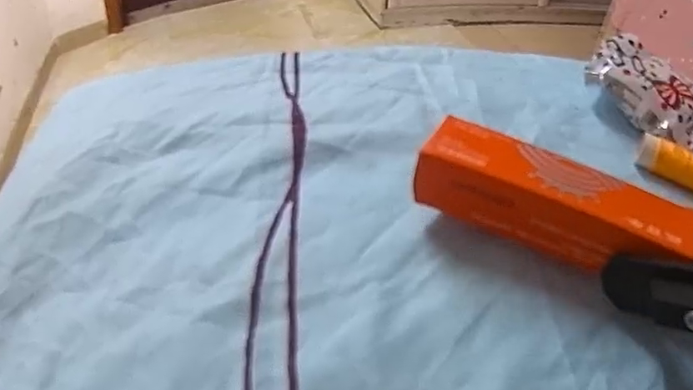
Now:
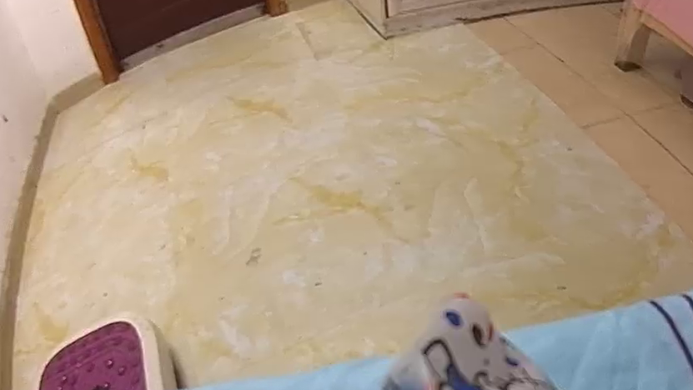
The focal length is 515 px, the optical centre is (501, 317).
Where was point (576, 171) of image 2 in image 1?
hidden
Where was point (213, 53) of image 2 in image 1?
[218, 19]
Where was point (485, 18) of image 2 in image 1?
[473, 23]
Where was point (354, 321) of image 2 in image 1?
hidden
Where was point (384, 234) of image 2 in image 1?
hidden
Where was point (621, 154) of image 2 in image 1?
hidden
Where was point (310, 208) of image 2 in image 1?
hidden
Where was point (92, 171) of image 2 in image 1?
hidden
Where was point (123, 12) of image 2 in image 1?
out of view
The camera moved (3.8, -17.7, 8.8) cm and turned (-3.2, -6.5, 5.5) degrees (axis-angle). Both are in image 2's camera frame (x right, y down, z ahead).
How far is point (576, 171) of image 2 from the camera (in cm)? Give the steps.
Match in image 1: hidden, so can't triangulate
Estimated depth ≈ 133.9 cm
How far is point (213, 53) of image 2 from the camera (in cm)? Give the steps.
Match in image 1: (218, 19)
Lens distortion: too large to triangulate
Estimated depth ≈ 168.3 cm
